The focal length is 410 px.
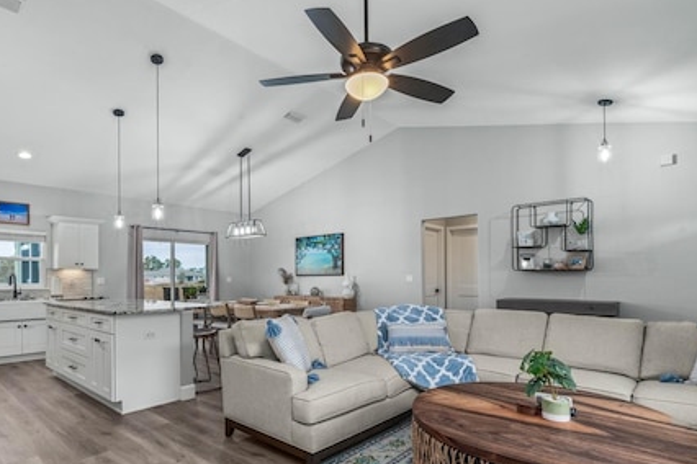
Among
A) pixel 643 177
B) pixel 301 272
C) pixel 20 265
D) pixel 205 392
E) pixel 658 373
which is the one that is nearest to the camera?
pixel 658 373

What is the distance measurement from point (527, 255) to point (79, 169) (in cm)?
647

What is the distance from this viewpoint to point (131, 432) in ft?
10.0

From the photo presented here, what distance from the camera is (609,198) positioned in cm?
521

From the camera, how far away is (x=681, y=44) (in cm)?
314

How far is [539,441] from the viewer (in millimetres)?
1792

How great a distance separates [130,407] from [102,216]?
4614 mm

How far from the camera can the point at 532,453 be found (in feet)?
5.50

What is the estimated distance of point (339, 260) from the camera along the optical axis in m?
7.59

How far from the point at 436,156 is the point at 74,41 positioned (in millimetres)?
4734

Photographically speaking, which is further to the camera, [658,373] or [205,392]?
[205,392]

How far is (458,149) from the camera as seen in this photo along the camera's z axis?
249 inches

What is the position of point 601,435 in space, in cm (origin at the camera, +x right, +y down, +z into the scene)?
(114, 93, 188)

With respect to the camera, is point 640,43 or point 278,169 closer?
point 640,43

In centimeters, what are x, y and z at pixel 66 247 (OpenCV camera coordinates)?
(-444, 26, 620)

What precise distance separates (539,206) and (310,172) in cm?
410

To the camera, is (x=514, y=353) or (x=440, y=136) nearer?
(x=514, y=353)

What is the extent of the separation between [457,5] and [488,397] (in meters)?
2.60

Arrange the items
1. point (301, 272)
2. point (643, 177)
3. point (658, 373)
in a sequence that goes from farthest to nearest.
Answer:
point (301, 272), point (643, 177), point (658, 373)

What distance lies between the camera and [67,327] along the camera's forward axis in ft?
13.8

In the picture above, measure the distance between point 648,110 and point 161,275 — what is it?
7.70 metres

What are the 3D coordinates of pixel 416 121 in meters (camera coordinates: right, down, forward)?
(0.97, -1.60, 6.43)

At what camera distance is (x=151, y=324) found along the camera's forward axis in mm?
3692
